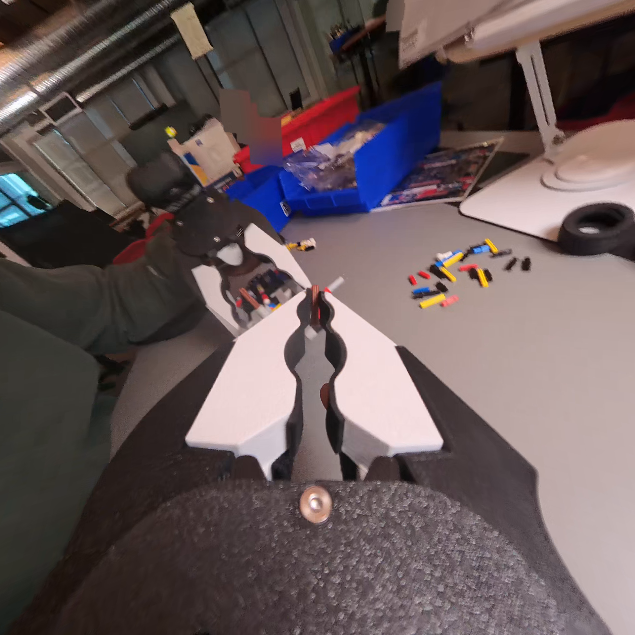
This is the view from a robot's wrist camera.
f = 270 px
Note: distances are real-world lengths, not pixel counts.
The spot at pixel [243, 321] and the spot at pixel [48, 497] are 24.0 centimetres apart.
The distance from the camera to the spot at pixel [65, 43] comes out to 361.8 centimetres.
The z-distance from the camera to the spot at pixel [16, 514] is 22.9 centimetres.
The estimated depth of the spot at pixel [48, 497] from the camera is 24.9 centimetres.
